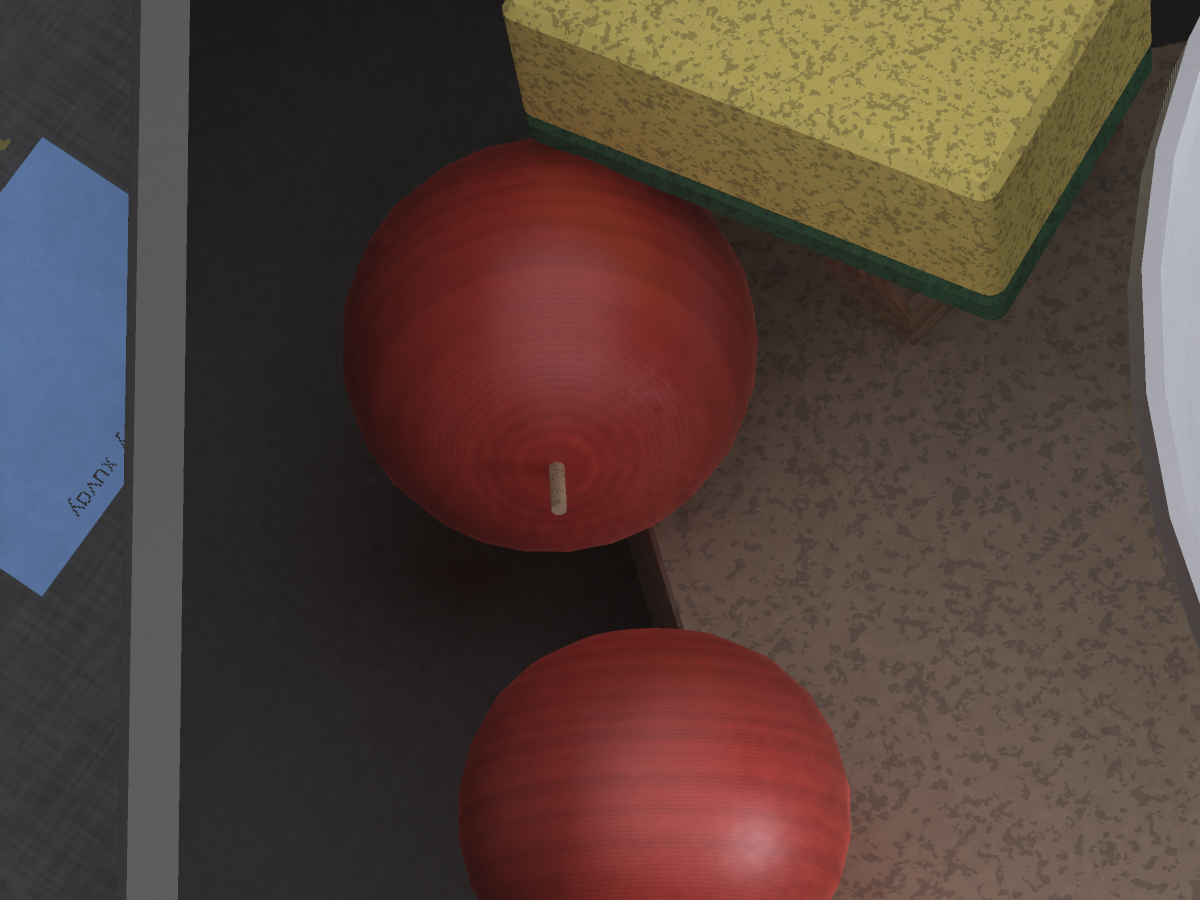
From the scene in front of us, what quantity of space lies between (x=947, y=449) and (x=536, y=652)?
9.4cm

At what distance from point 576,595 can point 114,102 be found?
126 mm

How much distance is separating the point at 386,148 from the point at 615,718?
19.2 centimetres

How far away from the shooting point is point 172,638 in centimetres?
62.9

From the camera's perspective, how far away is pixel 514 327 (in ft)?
2.475

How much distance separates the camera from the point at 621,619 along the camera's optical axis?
861 millimetres

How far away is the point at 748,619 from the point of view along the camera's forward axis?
2.600ft

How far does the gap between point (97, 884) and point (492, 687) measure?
0.257 ft

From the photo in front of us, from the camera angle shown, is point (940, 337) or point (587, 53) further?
point (940, 337)

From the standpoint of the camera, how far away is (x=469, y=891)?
845mm

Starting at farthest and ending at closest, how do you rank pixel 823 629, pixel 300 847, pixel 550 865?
pixel 300 847 → pixel 823 629 → pixel 550 865

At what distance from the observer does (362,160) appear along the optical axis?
880 mm

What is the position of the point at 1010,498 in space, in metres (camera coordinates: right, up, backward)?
(0.069, -0.008, -0.802)

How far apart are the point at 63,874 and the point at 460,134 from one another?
15.6cm

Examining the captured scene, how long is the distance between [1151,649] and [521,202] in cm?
12.8

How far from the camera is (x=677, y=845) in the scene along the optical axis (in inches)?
28.16

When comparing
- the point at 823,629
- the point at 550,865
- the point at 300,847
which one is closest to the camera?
the point at 550,865

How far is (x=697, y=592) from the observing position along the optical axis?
796mm

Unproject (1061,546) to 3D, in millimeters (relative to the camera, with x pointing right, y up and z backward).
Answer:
(77, -16, -796)

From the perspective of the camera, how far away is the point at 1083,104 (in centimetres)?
74.3

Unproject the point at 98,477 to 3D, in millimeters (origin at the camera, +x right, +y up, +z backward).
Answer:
(-90, -5, -861)

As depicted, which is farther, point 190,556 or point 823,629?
point 190,556

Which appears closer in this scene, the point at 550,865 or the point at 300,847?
the point at 550,865
